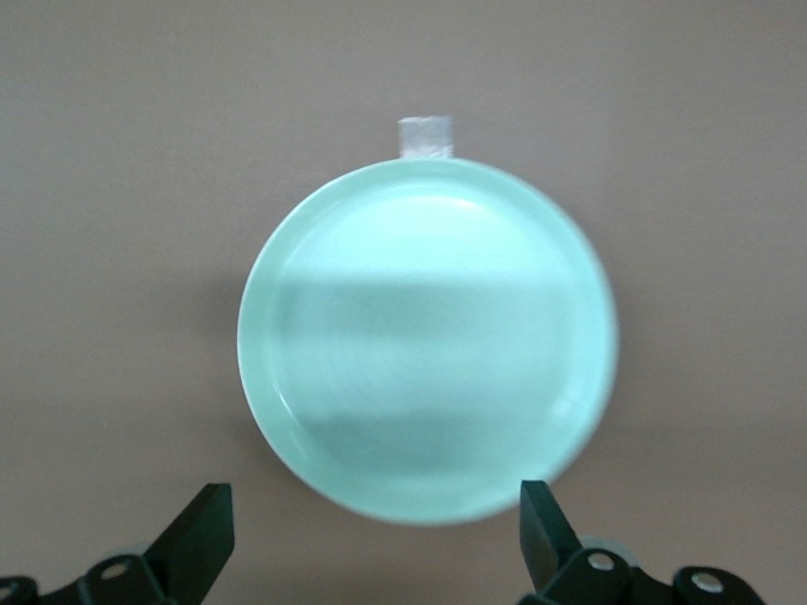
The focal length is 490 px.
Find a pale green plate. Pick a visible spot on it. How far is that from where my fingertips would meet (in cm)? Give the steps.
Where the fingertips would meet: at (376, 492), depth ≈ 16.4 cm
Pale green plate: at (426, 322), depth ≈ 25.4 cm
Ahead = object depth - fingertip depth = 25.4 - 16.4 = 9.0 cm
Right of the fingertips ≈ 2.0 cm
Down from the fingertips ≈ -5.5 cm
Total distance = √(ahead² + right² + down²) = √(9.0² + 2.0² + (-5.5)²) = 10.7 cm
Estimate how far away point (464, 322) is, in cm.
25.4
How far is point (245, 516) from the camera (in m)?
0.27
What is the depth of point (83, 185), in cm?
24.4
